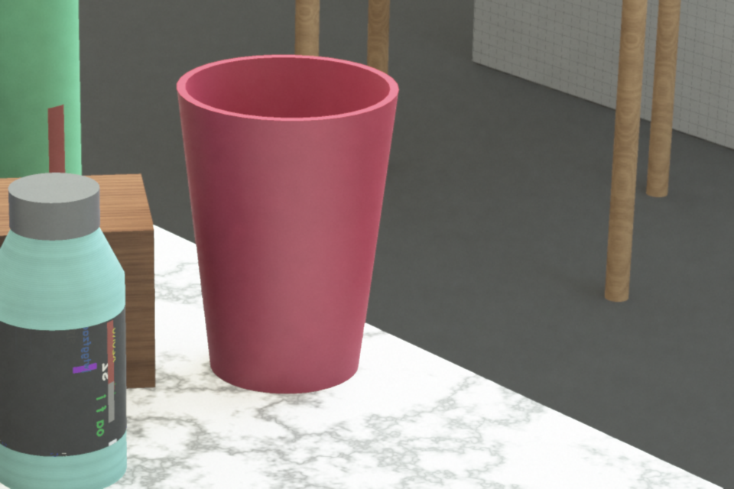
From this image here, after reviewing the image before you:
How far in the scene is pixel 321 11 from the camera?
13.498ft

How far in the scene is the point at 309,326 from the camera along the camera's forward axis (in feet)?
3.02

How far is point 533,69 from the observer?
12.326ft

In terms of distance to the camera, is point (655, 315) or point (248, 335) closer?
point (248, 335)

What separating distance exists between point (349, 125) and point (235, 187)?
1.83 inches

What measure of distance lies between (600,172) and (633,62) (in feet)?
1.80

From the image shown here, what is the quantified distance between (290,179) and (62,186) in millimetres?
93

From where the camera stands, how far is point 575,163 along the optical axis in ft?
11.24

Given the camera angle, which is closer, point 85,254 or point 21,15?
point 85,254

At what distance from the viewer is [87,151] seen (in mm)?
3427

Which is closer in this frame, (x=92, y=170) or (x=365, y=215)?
(x=365, y=215)

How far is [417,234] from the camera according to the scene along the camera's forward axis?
3.15m

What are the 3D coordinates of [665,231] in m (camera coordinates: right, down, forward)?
(0.376, -0.017, 3.187)

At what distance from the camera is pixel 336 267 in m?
0.92

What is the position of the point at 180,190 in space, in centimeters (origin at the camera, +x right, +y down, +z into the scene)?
(-24.3, -7.0, 328.8)

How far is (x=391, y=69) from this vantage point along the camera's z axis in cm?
382.1

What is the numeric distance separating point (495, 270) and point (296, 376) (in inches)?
83.67
